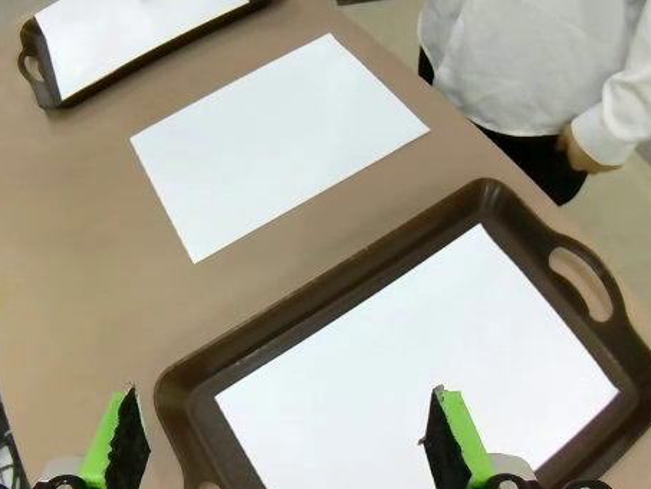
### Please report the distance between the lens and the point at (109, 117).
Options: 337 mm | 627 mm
627 mm

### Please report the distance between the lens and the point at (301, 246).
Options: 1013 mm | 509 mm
509 mm

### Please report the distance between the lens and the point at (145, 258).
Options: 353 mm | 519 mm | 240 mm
519 mm

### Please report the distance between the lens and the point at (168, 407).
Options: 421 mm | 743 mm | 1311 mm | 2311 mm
421 mm

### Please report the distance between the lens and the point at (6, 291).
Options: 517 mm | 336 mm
517 mm

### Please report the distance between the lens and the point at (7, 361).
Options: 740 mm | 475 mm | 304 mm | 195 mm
475 mm

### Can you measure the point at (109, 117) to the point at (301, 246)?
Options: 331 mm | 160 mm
331 mm

